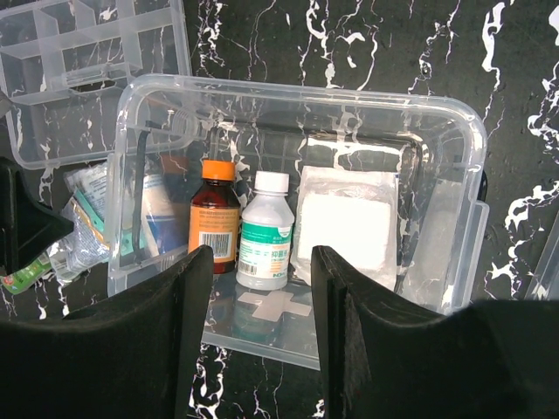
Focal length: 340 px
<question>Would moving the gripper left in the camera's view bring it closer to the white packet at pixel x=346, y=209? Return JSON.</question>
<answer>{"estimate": "no"}</answer>
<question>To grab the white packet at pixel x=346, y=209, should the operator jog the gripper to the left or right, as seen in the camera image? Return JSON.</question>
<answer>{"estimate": "right"}</answer>
